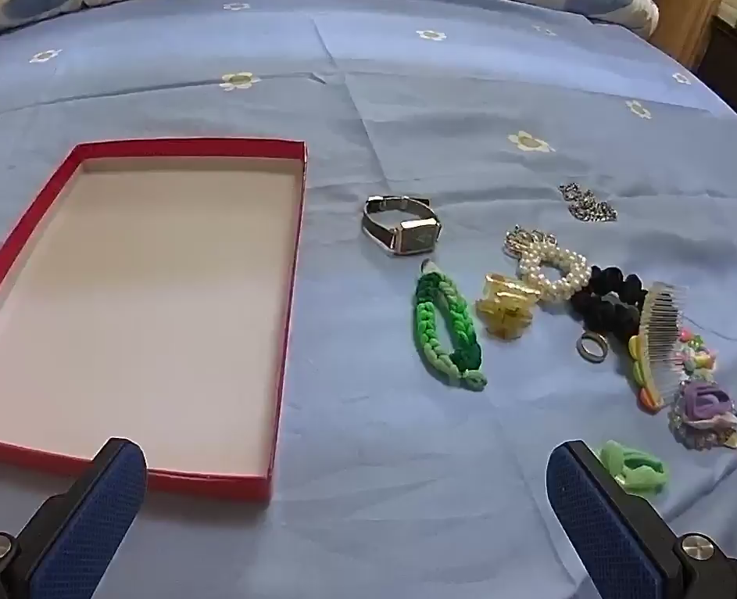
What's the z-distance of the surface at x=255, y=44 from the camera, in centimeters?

Close to 57.1 centimeters.

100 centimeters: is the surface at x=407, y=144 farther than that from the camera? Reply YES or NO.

NO

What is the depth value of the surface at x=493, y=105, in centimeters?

52.9 centimeters.

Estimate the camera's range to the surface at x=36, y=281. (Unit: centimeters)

Its depth is about 28.4 centimeters.

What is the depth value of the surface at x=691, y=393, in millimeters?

Roughly 265 millimeters from the viewpoint.

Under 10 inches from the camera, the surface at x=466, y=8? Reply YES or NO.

NO

